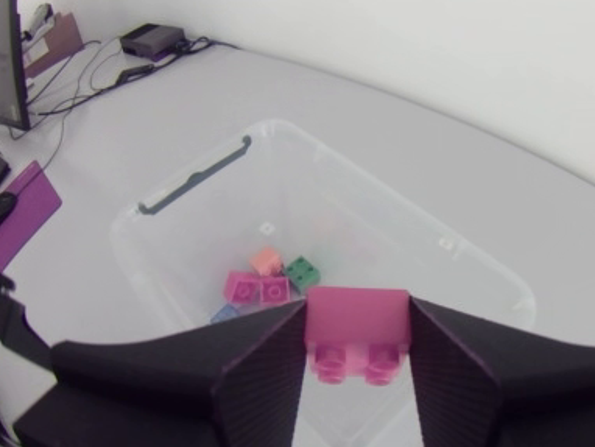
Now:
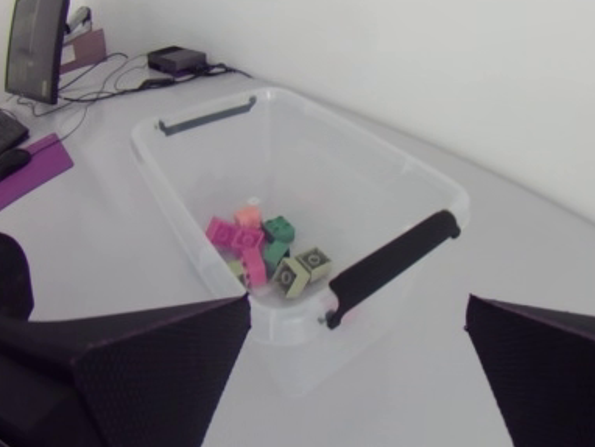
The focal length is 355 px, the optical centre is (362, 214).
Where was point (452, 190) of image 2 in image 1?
[515, 289]
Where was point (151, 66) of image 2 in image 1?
[126, 51]
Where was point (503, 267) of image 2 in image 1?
[543, 277]
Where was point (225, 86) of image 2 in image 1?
[210, 62]
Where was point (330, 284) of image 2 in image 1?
out of view
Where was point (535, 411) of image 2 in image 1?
on the gripper
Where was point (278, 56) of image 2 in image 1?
[264, 23]
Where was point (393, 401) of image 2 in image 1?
out of view
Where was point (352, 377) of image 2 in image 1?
[402, 432]
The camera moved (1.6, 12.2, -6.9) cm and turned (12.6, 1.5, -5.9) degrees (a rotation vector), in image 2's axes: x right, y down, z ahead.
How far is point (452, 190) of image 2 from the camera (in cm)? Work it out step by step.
Same point in image 1: (515, 289)
Lens distortion: too large to triangulate
Depth ≈ 27.0 cm
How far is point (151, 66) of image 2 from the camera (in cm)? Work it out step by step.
Same point in image 1: (126, 51)
Lens distortion: too large to triangulate
Depth ≈ 98.6 cm
